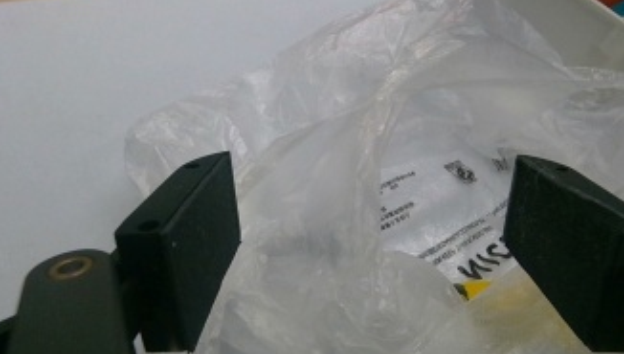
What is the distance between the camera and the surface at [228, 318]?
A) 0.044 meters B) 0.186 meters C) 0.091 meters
B
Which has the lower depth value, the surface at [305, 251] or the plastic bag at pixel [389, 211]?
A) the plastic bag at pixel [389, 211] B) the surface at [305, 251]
B
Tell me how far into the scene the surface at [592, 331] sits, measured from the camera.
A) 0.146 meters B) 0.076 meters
B
